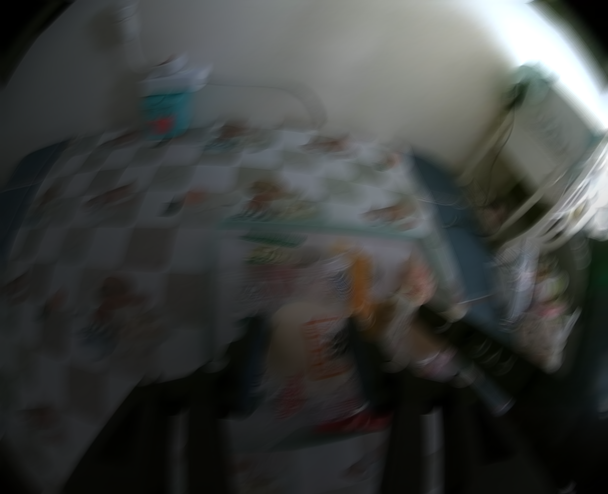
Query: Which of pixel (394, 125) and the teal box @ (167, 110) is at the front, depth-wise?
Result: The teal box @ (167, 110)
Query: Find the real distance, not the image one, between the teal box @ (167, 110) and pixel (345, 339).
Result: 419 mm
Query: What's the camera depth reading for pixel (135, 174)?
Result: 278 mm
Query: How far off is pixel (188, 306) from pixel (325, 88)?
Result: 440 mm
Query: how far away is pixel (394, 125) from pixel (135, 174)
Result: 531 mm
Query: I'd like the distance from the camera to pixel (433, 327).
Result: 134 mm
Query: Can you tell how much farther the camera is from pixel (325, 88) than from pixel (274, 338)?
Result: 253 mm
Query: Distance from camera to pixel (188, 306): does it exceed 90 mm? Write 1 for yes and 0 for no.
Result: 1
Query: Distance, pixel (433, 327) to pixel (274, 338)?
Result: 104 mm
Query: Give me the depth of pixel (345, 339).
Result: 108 mm
